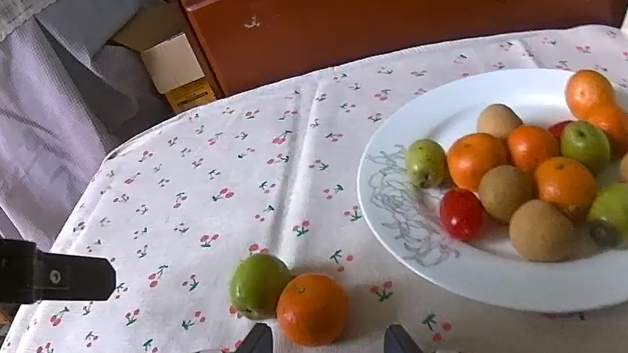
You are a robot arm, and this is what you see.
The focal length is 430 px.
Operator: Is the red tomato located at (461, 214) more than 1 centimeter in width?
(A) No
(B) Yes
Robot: B
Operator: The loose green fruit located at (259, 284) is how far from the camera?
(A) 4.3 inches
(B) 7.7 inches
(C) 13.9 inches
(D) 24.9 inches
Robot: B
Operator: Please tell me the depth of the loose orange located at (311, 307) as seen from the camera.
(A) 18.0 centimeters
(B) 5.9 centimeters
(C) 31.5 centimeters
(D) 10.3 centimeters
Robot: A
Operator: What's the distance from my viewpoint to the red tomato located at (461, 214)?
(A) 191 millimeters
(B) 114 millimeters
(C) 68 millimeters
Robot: A
